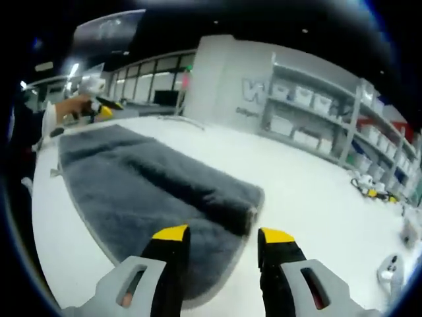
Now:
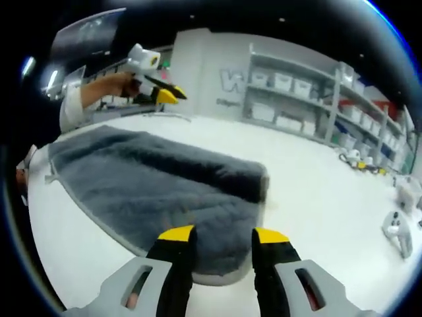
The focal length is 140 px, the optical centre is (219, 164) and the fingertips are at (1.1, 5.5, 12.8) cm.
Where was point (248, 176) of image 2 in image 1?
[235, 207]
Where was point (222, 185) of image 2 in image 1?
[208, 211]
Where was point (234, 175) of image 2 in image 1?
[220, 204]
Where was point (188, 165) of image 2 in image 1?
[178, 185]
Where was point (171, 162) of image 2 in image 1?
[163, 179]
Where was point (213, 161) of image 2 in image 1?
[203, 185]
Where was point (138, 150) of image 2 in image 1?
[137, 161]
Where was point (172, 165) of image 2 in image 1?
[164, 182]
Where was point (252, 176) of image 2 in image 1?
[238, 207]
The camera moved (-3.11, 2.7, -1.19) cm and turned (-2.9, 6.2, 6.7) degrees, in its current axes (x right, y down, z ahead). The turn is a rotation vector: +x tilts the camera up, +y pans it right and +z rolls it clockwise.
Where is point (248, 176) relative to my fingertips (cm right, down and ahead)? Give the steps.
In image 1: (235, 207)
Lens distortion: small
Without the rotation = (235, 207) rotated by (2.9, -6.2, -6.7) degrees = (224, 198)
Parallax in x = 224 - 248 = -24 px
Pixels from centre = 224 - 219 = 5 px
Depth = (focal length * move right - pixels from centre * move ahead) / parallax = (140 * (-3.11) - 5 * (-1.19)) / (-24) = (-435.4 - (-5.95)) / (-24) = -429.45 / (-24) = 17.9 cm
Right of the camera = (x - centre x) * depth / focal length = (248 - 219) * 17.9 / 140 = 3.7 cm
Down from the camera = (y - centre y) * depth / focal length = (176 - 164) * 17.9 / 140 = 1.5 cm
Offset = (right, down, depth) - fingertips = (3.7, 1.5, 17.9) - (1.1, 5.5, 12.8) = (2.6, -4.0, 5.1) cm
Between the fingers? no
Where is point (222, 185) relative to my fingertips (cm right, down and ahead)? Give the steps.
In image 1: (208, 211)
Lens distortion: small
Without the rotation = (208, 211) rotated by (2.9, -6.2, -6.7) degrees = (198, 206)
Parallax in x = 198 - 222 = -24 px
Pixels from centre = 198 - 219 = -21 px
Depth = (focal length * move right - pixels from centre * move ahead) / parallax = (140 * (-3.11) - (-21) * (-1.19)) / (-24) = (-435.4 - 24.99) / (-24) = -460.39 / (-24) = 19.2 cm
Right of the camera = (x - centre x) * depth / focal length = (222 - 219) * 19.2 / 140 = 0.4 cm
Down from the camera = (y - centre y) * depth / focal length = (185 - 164) * 19.2 / 140 = 2.9 cm
Offset = (right, down, depth) - fingertips = (0.4, 2.9, 19.2) - (1.1, 5.5, 12.8) = (-0.7, -2.6, 6.4) cm
Between the fingers? no
